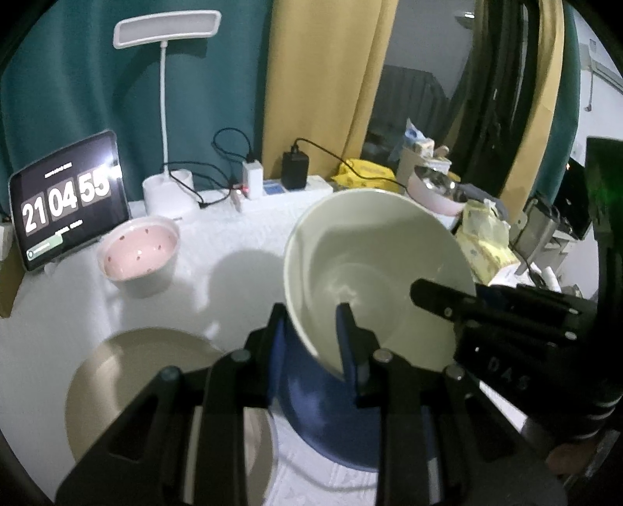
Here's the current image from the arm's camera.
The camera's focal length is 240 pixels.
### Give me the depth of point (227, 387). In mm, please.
60

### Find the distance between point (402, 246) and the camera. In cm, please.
17.1

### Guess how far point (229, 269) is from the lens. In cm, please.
30.8

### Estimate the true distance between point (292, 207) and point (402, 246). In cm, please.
29.5

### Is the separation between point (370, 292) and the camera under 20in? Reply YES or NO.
YES.

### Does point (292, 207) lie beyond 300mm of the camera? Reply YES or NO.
YES.

